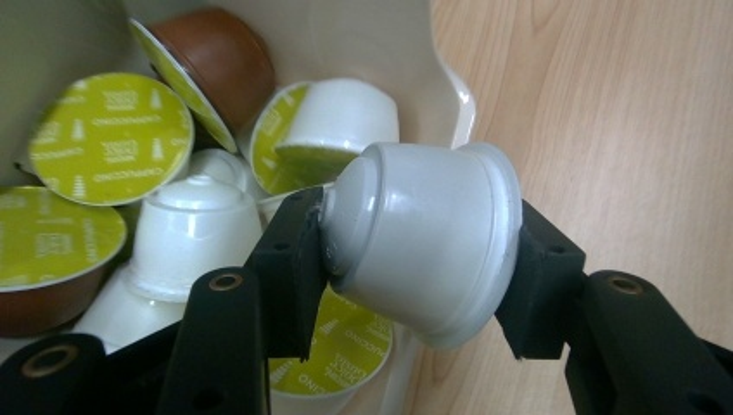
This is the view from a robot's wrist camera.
- Tell me how far into the scene the point at (533, 341) sits, measured from the camera. Answer in inches.
- ~3.0 inches
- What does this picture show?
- A black gripper is holding a white coffee capsule over a pale bin of similar white and brown capsules with green lids.
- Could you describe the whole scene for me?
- A black two-fingered gripper holds a white capsule above a pale bin. Inside the bin are more capsules, some white and some brown, several with yellow-green printed lids. The bin sits on a light wood-grain surface.
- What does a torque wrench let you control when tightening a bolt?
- How much torque is applied
- At what distance from the camera does the white coffee capsule at (424, 237) appear? Answer in inches.
- ~3.0 inches
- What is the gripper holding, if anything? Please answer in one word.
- Capsule
- Who's closer to the camera, the point at (560, 38) or the point at (97, 236)?
- the point at (97, 236)
